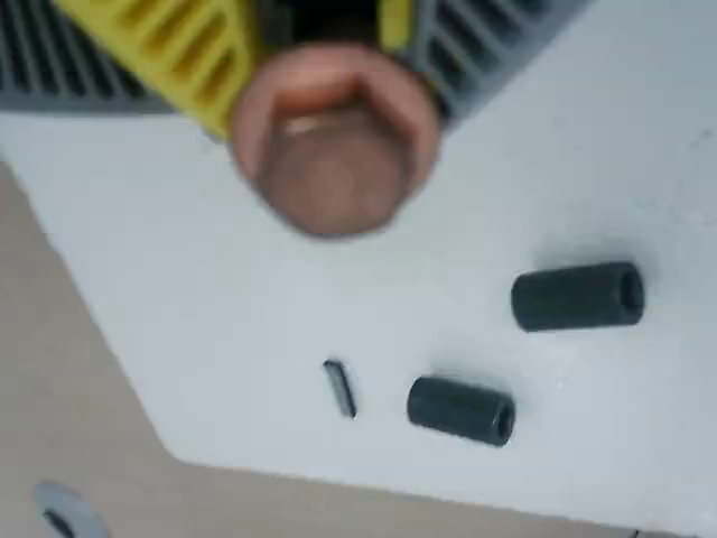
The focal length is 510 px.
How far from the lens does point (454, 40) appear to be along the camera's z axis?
2.89 inches

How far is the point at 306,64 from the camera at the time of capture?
0.236 ft

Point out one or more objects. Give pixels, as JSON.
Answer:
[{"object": "copper bolt", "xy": [334, 146]}]
